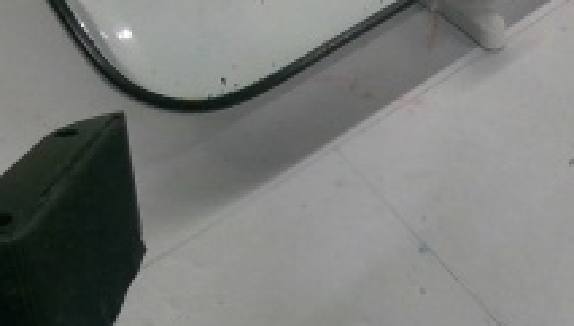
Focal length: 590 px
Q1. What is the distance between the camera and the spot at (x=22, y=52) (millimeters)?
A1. Approx. 220 millimeters.

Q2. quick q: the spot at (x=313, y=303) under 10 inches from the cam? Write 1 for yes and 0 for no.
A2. 1

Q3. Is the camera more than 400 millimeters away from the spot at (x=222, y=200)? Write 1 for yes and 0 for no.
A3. 0

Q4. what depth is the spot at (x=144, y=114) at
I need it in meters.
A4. Approx. 0.199 meters.

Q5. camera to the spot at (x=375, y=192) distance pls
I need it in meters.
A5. Approx. 0.174 meters.

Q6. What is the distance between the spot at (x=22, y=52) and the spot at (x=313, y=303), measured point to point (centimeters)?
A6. Approx. 14.3 centimeters.

